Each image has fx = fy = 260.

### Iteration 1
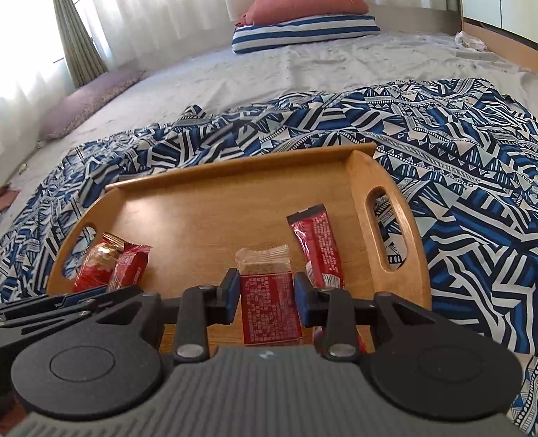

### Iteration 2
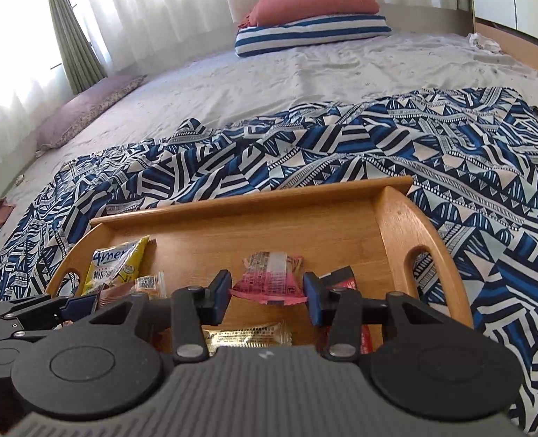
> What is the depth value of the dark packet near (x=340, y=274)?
179 mm.
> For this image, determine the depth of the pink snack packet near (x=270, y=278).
138 mm.
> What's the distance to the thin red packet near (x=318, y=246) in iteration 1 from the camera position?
201 mm.
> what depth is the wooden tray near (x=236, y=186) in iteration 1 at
293 mm.
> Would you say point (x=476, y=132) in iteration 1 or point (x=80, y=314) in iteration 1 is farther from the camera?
Point (x=476, y=132) in iteration 1.
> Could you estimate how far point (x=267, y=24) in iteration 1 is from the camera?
891 mm.
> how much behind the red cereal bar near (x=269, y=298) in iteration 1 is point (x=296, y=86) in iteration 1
374 mm.
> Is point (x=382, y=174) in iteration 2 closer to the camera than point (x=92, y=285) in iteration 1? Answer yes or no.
No.
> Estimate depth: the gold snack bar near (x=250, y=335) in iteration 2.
156 mm.
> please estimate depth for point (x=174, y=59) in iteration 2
1236 mm.
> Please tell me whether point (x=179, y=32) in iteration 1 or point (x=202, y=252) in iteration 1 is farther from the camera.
Point (x=179, y=32) in iteration 1.
